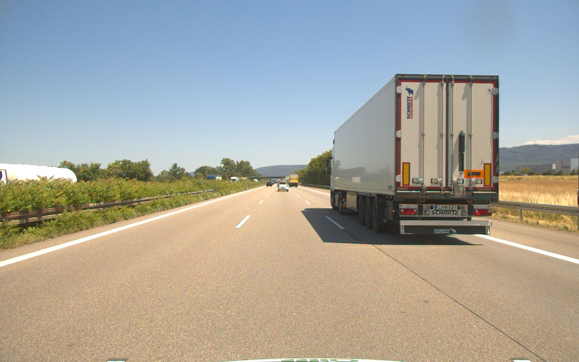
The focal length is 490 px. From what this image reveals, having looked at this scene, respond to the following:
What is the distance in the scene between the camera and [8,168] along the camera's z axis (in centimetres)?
3706

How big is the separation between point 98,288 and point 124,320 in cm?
187

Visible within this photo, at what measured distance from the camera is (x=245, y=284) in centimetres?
724

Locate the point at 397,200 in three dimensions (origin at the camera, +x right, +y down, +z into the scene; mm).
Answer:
(2785, 569, 13089)

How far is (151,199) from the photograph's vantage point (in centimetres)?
2441

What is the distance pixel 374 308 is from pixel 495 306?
1537 mm

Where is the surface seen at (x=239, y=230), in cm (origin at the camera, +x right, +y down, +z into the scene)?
(-170, 155, 1506)

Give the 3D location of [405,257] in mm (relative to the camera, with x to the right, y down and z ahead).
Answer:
(2295, 1556, 10058)

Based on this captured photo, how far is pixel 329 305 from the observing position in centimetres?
607

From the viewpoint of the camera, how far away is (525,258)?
9922 mm

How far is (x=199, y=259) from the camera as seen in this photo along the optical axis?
31.2 ft

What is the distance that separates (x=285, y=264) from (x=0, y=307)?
4.60 m

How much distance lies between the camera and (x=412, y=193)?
1089 cm

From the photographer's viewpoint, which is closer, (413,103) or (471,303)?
(471,303)

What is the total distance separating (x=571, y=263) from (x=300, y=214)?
1408 centimetres

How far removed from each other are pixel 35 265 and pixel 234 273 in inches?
146

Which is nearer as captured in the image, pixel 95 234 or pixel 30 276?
pixel 30 276

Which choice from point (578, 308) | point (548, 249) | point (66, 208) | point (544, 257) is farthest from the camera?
point (66, 208)

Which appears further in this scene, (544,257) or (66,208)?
(66,208)

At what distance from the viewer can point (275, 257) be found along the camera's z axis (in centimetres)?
985

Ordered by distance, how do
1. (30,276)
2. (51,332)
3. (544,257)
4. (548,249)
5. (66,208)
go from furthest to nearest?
(66,208) → (548,249) → (544,257) → (30,276) → (51,332)

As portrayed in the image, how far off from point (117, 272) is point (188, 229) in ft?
24.6

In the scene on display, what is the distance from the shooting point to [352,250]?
10.9 metres
